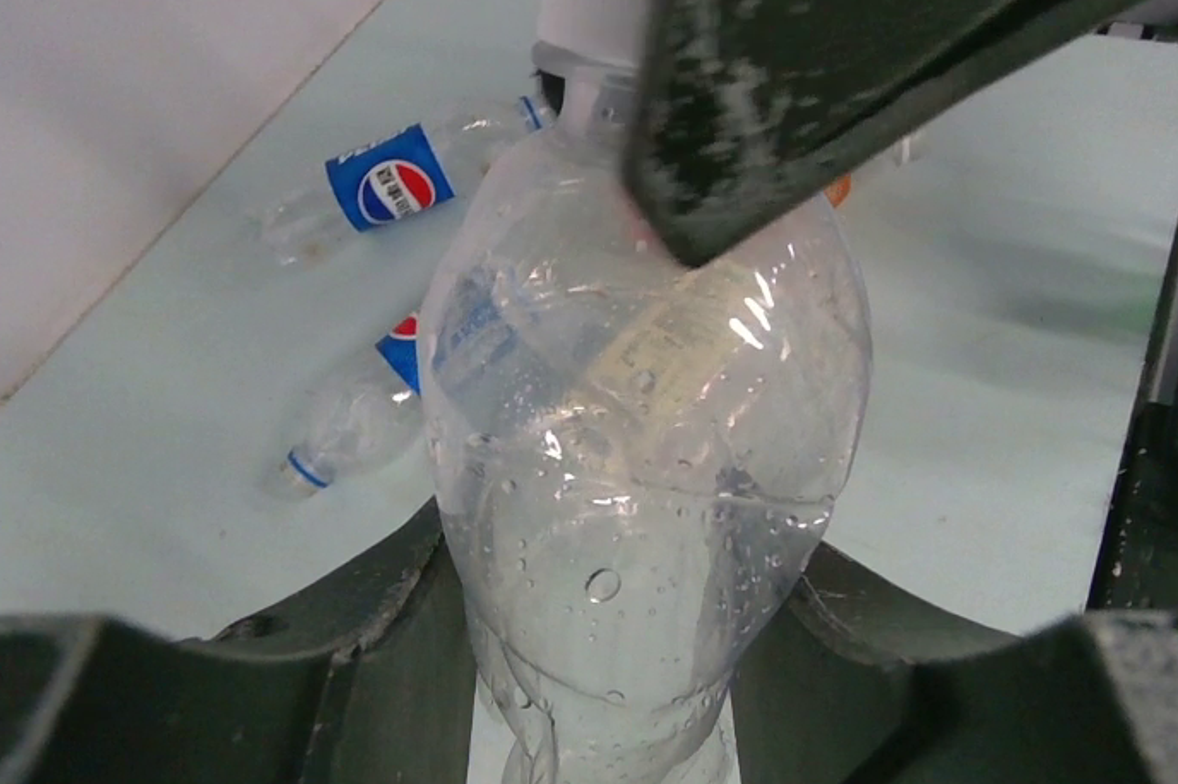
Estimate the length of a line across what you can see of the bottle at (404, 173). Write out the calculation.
Real span ≈ 5.2 cm
Endpoints: (389, 138), (420, 209)
Span in the image = √((420 - 389)² + (209 - 138)²) = 77 px
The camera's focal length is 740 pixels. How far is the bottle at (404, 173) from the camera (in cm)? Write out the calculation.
Depth = focal length · real span / span in the image = 740 · 5.2 / 77 = 50.0 cm
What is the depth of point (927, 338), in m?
0.431
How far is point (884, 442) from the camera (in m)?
0.404
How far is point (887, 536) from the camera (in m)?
0.379
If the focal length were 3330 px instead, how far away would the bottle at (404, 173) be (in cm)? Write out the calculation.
Depth = focal length · real span / span in the image = 3330 · 5.2 / 77 = 224.9 cm
